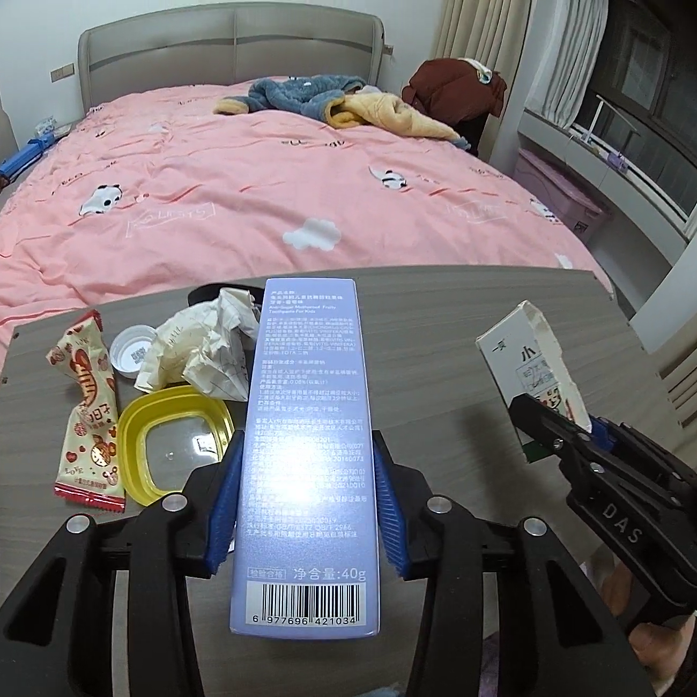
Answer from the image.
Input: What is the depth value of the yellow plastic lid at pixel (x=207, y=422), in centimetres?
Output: ~19.8 centimetres
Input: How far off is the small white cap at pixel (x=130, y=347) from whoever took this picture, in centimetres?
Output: ~22.1 centimetres
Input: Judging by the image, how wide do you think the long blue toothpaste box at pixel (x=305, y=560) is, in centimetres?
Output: ~4.2 centimetres
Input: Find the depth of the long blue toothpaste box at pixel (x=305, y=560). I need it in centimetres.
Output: ~8.4 centimetres
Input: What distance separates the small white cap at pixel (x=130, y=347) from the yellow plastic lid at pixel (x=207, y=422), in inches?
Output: ~3.5 inches
